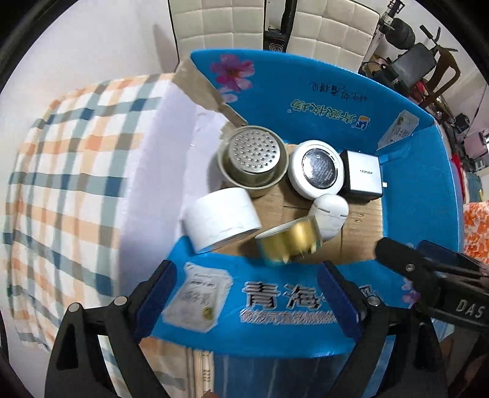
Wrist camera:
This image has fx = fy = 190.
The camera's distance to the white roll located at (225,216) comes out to 18.0 centimetres.
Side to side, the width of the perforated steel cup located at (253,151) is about 5.9 centimetres.
